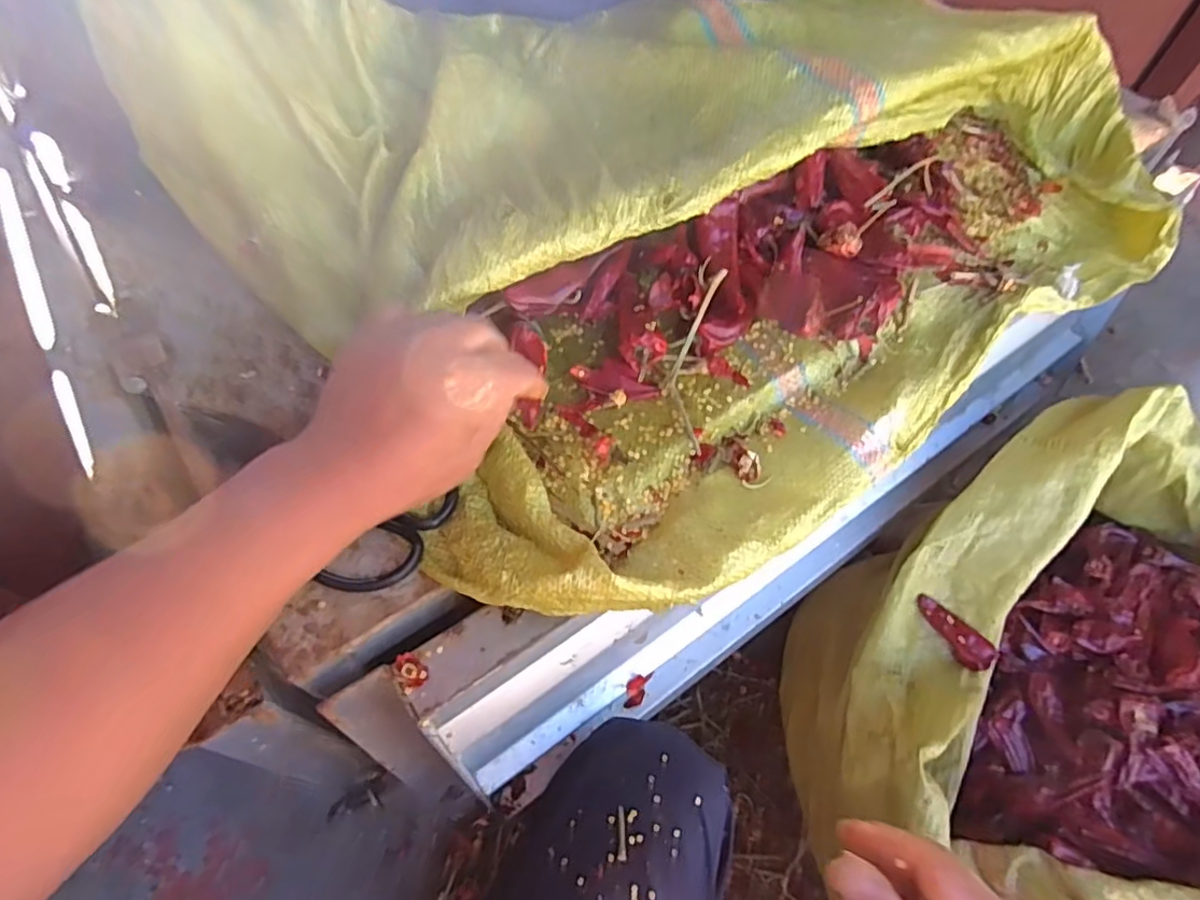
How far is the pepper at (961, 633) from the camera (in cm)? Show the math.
Endpoints: (916, 602), (994, 663)
Actual size ≈ 10.6 cm
Size in the image = √((994 - 916)² + (663 - 602)²) = 99 px
Focal length ≈ 640 px
Distance = focal length × actual size / size in the image = 640 × 10.6 / 99 = 68.5 cm
